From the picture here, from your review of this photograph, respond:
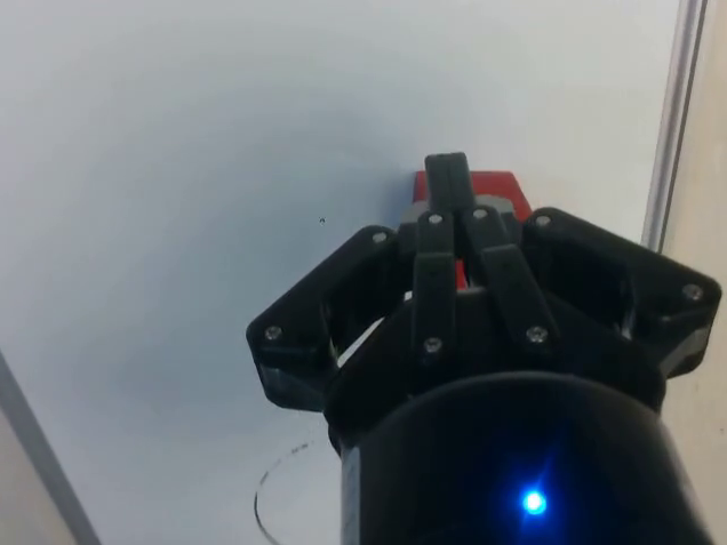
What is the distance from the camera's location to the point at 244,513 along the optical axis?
0.494 metres

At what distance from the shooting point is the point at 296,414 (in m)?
0.438

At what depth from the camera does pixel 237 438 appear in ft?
1.477

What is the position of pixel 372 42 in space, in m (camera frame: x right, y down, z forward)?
(0.004, -0.101, 0.308)

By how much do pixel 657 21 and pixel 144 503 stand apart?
0.429 metres

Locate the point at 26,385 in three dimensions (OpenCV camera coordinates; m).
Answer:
(-0.203, 0.068, 0.423)

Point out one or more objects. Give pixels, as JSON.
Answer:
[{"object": "cube", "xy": [503, 187]}]

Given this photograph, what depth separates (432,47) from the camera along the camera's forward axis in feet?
1.016

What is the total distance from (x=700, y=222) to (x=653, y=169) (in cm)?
4.5

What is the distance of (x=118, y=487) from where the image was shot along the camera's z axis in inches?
18.74

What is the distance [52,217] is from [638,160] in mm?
294

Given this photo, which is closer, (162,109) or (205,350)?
(162,109)

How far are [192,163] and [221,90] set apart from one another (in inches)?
1.60

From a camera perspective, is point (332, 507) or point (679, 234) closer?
point (679, 234)

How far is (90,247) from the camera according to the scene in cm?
36.7

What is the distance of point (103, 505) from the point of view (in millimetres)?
487

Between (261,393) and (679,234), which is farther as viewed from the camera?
(261,393)

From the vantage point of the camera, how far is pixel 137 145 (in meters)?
0.335
